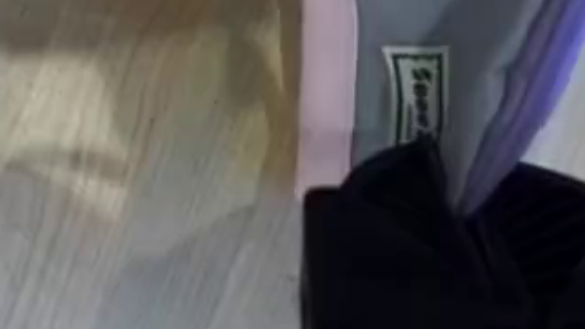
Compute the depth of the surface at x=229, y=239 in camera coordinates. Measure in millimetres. 250
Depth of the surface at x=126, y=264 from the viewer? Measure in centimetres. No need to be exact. 24
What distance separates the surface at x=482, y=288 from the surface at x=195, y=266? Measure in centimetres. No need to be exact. 14
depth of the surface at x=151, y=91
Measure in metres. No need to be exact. 0.23
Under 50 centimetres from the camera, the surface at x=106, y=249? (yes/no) Yes
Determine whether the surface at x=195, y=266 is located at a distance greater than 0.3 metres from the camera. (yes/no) No
